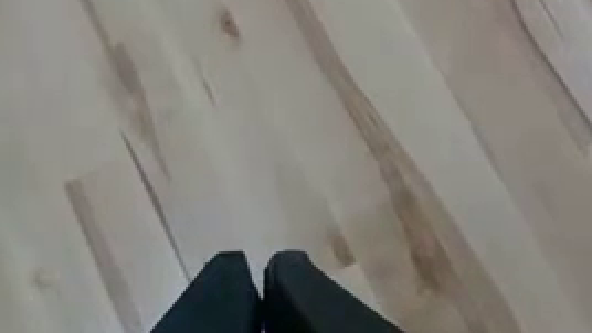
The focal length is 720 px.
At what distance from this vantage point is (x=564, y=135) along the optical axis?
406 mm

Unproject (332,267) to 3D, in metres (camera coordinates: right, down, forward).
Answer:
(0.018, 0.055, 0.394)

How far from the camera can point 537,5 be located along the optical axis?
1.380 feet

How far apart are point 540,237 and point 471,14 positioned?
129mm

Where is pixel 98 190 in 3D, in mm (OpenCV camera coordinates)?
(-114, 14, 403)

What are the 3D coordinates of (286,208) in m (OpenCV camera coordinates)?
(-0.007, 0.023, 0.401)

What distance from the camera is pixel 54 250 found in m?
0.397

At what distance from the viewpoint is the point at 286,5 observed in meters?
0.423

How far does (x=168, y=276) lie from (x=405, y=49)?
18.4cm

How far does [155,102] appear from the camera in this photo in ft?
1.354

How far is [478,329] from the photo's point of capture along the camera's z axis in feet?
1.272

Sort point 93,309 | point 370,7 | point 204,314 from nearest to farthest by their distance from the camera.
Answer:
point 204,314 → point 93,309 → point 370,7

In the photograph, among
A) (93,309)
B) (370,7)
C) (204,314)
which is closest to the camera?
(204,314)

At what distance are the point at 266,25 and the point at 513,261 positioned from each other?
0.188 m

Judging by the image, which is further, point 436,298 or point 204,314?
point 436,298

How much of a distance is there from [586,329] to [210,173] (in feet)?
0.695

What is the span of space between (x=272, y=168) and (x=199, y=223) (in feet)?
0.168

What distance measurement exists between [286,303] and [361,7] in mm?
353

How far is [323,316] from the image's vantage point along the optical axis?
82mm

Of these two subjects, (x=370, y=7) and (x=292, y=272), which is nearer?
(x=292, y=272)

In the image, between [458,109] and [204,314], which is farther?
[458,109]

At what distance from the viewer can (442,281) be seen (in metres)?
0.392

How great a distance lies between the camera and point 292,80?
414 mm
